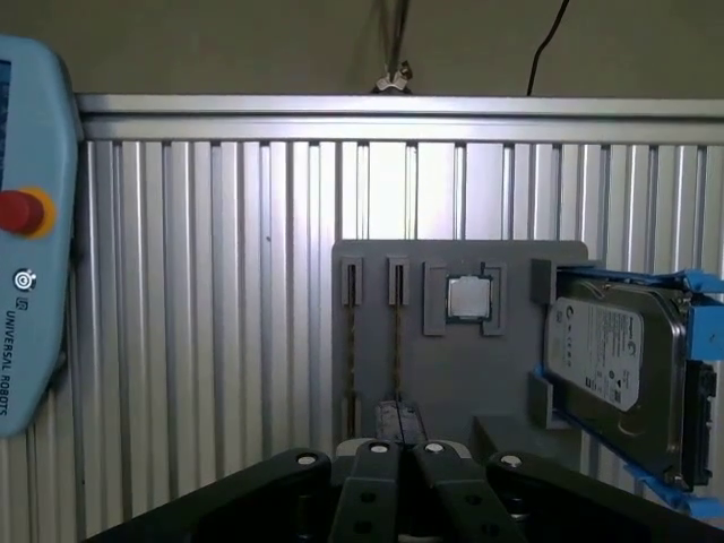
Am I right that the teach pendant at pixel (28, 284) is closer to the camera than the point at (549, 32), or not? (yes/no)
Yes.
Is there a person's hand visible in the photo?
No, there is no hand in view.
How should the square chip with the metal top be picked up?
Gently, by its edges
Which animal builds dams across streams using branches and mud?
A beaver
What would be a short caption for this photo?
Computer parts on a robot workbench
